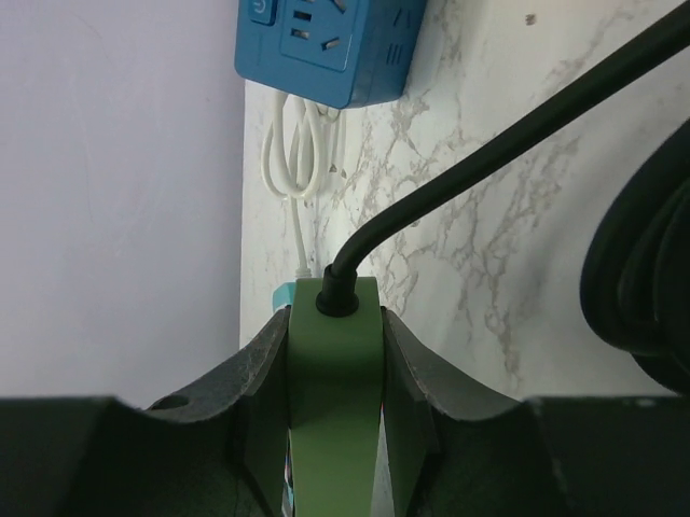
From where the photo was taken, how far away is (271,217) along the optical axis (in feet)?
1.51

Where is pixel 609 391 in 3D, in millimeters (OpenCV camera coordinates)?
(73, 36, 115)

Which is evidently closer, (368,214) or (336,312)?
(336,312)

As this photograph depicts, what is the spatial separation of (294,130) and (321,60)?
14.5cm

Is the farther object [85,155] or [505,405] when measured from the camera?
[85,155]

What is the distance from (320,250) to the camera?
12.60 inches

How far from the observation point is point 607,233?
9.9 centimetres

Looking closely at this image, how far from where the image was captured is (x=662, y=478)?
0.03 meters

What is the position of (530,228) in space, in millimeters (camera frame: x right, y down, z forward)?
(62, -10, 139)

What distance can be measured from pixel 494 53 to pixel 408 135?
61 millimetres

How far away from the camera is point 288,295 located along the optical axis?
294 mm

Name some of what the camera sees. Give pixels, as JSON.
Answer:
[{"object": "black cable", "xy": [475, 172]}, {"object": "coiled white cable", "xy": [303, 124]}]

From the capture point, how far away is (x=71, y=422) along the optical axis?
3.3 cm

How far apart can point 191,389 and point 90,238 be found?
609 millimetres

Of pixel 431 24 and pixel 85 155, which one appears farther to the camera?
pixel 85 155

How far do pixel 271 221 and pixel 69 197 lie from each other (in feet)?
1.04

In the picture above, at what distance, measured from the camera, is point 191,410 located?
0.213ft

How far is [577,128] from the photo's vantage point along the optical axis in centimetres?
12.3
